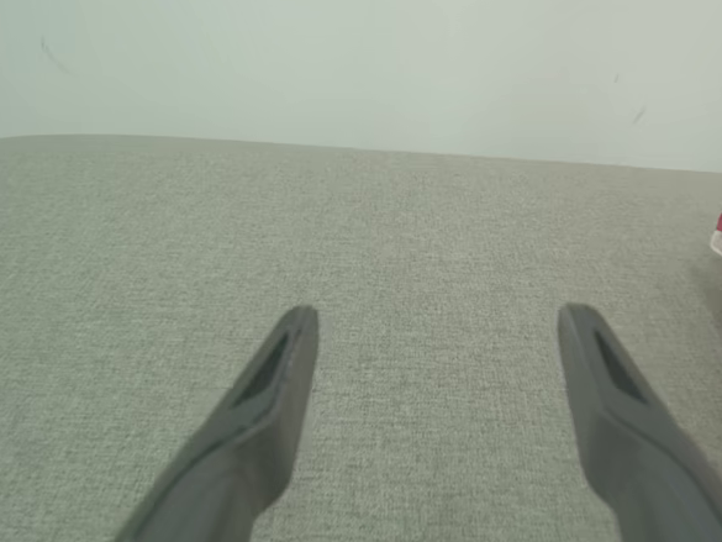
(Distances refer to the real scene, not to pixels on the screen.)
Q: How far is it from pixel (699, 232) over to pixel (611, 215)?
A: Estimated: 54mm.
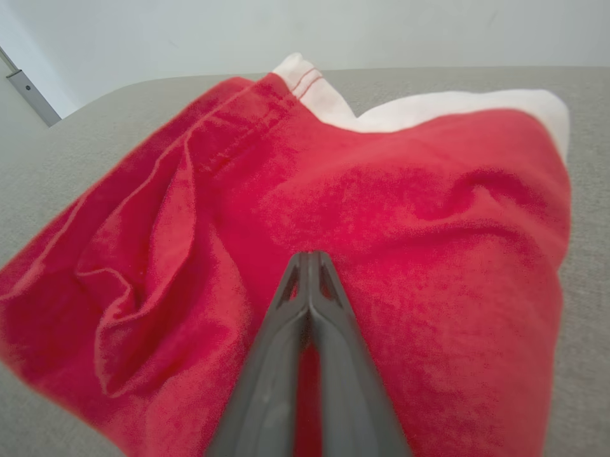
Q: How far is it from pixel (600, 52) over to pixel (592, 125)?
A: Estimated: 287mm.
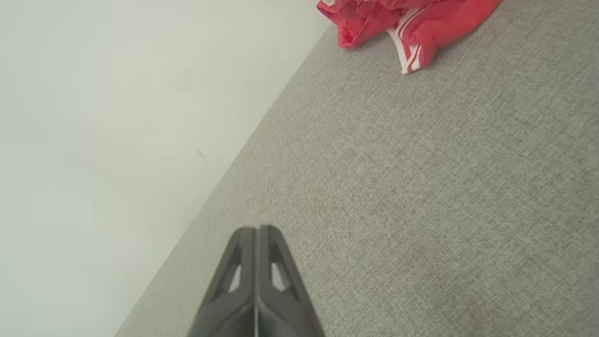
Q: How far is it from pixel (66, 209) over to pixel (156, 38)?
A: Estimated: 290mm.
